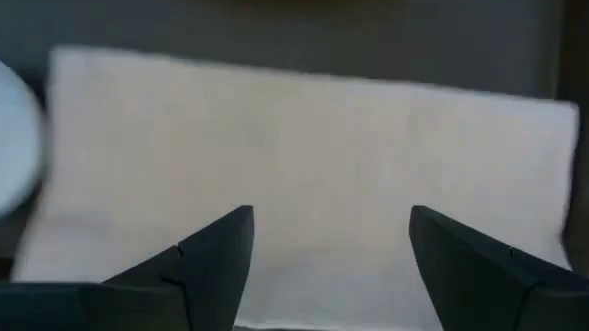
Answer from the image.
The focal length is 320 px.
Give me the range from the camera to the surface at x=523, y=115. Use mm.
About 152 millimeters.
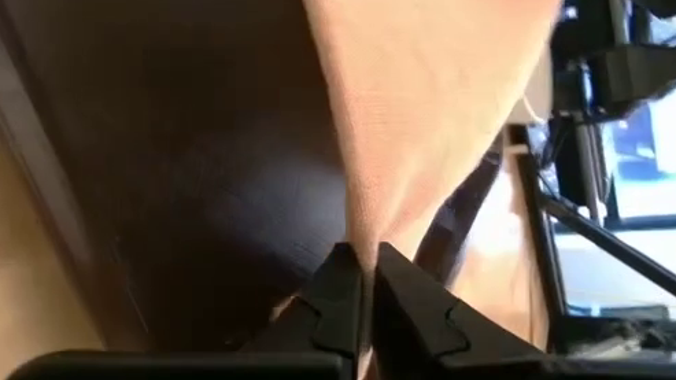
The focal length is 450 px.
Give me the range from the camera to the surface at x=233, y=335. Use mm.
About 151 millimeters.
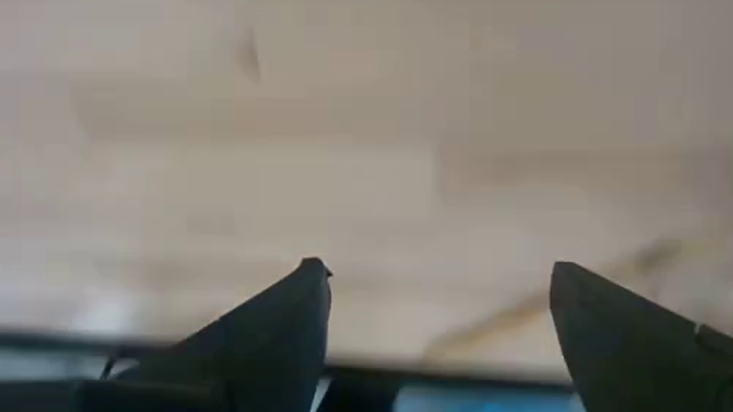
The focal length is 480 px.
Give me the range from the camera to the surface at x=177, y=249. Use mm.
About 359 millimeters.
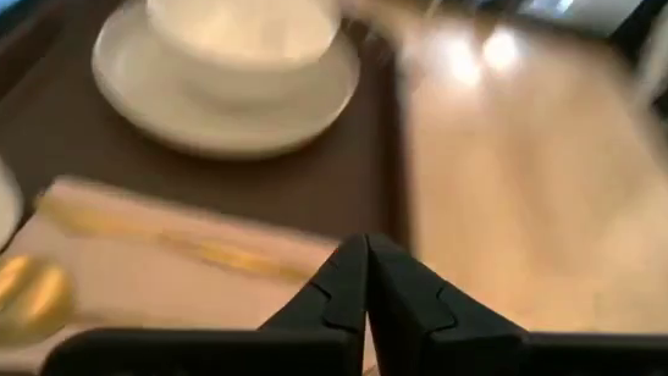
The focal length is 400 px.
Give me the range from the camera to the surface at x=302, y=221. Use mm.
About 302 millimeters.
